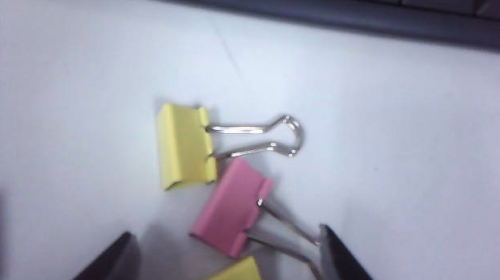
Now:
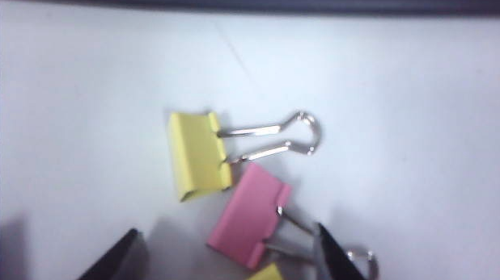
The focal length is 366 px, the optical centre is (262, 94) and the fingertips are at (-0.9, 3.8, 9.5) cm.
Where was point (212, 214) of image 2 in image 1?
[195, 204]
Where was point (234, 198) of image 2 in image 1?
[218, 191]
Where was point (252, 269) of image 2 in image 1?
[234, 258]
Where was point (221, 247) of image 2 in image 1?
[205, 236]
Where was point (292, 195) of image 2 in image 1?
[272, 190]
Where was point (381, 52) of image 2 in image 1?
[363, 69]
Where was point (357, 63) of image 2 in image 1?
[340, 76]
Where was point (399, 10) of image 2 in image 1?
[386, 30]
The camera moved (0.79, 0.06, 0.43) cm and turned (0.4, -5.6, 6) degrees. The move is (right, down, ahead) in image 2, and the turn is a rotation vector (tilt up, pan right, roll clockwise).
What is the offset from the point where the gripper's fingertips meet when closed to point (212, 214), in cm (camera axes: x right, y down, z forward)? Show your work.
Match in image 1: (195, 204)
Lens distortion: small
Corrected for the turn = (195, 204) rotated by (-0.4, 5.6, -6) degrees = (243, 210)
Parallax in x = 243 − 212 = 31 px
Pixels from centre = 243 − 262 = -19 px
Depth = (focal length × move right − pixels from centre × move ahead) ÷ parallax = (366 × 0.79 − (-19) × 0.43) ÷ 31 = (289.14 − (-8.17)) ÷ 31 = 297.31 ÷ 31 = 9.6 cm
Right of the camera = (x − centre x) × depth ÷ focal length = (212 − 262) × 9.6 ÷ 366 = -1.3 cm
Down from the camera = (y − centre y) × depth ÷ focal length = (214 − 94) × 9.6 ÷ 366 = 3.1 cm
From the fingertips = (right, down, depth) − fingertips = (-1.3, 3.1, 9.6) − (-0.9, 3.8, 9.5) = (-0.4, -0.7, 0.1) cm
Between the fingers? yes
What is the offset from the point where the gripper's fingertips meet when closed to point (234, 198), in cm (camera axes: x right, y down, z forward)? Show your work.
Match in image 1: (218, 191)
Lens distortion: small
Corrected for the turn = (218, 191) rotated by (-0.4, 5.6, -6) degrees = (264, 195)
Parallax in x = 264 − 234 = 30 px
Pixels from centre = 264 − 262 = 2 px
Depth = (focal length × move right − pixels from centre × move ahead) ÷ parallax = (366 × 0.79 − 2 × 0.43) ÷ 30 = (289.14 − 0.86) ÷ 30 = 288.28 ÷ 30 = 9.6 cm
Right of the camera = (x − centre x) × depth ÷ focal length = (234 − 262) × 9.6 ÷ 366 = -0.7 cm
Down from the camera = (y − centre y) × depth ÷ focal length = (198 − 94) × 9.6 ÷ 366 = 2.7 cm
From the fingertips = (right, down, depth) − fingertips = (-0.7, 2.7, 9.6) − (-0.9, 3.8, 9.5) = (0.2, -1.1, 0.1) cm
Between the fingers? maybe
